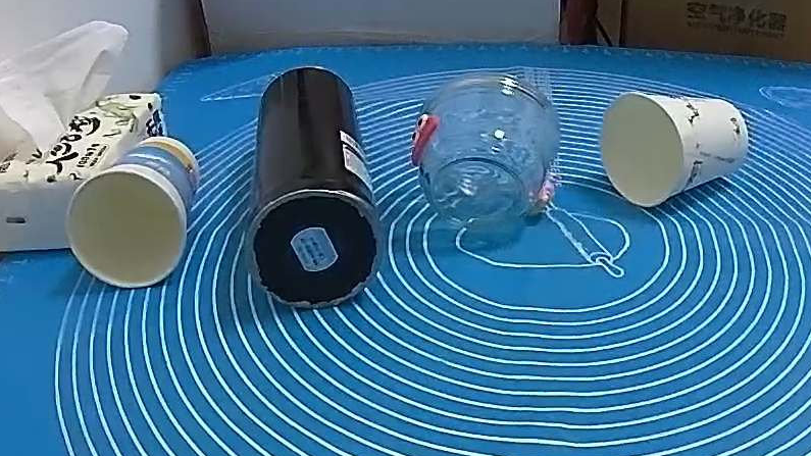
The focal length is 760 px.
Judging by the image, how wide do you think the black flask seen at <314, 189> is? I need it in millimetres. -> Approximately 57 mm
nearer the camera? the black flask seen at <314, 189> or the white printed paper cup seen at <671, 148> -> The black flask
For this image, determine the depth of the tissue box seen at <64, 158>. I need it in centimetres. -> Approximately 40.4 cm
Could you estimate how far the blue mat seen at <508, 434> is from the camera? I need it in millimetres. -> Approximately 308 mm
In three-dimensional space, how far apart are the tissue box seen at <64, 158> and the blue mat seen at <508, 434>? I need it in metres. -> Approximately 0.310 m
